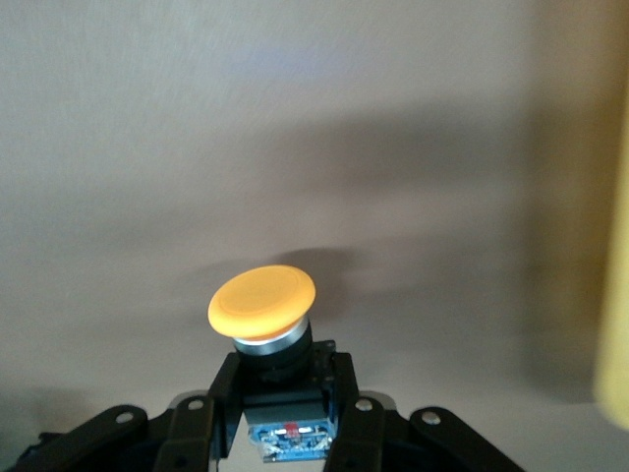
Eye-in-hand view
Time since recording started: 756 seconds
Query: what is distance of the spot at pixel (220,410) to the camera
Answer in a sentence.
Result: It's about 4.8 inches away.
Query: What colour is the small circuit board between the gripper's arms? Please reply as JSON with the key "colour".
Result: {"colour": "blue"}
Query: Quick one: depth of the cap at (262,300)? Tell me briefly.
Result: Around 5.8 inches.
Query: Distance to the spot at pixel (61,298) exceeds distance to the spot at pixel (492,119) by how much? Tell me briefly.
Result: Close to 1.5 inches.
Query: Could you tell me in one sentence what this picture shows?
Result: A black gripper with a small blue circuit board is holding an object with a rounded orange-yellow top and a silver ring, in front of a plain, blurry pale surface.
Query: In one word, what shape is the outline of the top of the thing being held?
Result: Round
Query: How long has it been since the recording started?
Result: 756 seconds
